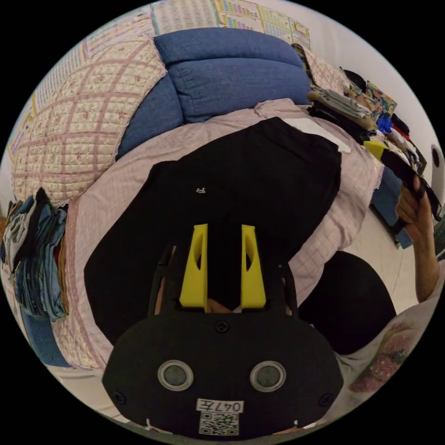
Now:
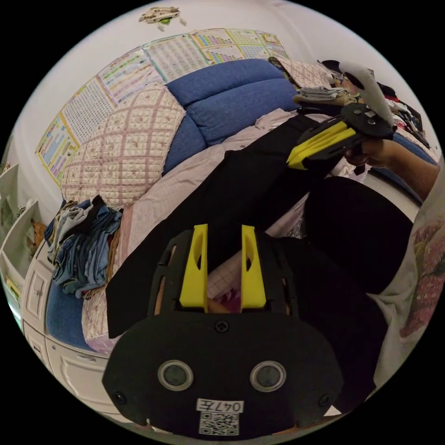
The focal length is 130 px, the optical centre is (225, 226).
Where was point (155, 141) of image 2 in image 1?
[112, 110]
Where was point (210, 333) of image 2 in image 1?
on the gripper
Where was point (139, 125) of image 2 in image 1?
[96, 87]
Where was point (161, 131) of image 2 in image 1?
[123, 96]
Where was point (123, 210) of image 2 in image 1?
[68, 207]
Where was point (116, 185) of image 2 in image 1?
[58, 173]
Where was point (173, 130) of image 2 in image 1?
[140, 96]
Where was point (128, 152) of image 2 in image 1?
[75, 126]
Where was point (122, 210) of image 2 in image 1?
[66, 206]
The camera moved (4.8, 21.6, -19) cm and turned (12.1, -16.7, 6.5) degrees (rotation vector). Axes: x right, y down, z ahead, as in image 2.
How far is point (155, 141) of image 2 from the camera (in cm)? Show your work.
Same point in image 1: (112, 110)
Lens distortion: too large to triangulate
Estimated depth ~ 72.9 cm
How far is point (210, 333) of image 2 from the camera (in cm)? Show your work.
Same point in image 1: it moves with the camera, so can't triangulate
Estimated depth ~ 4.4 cm
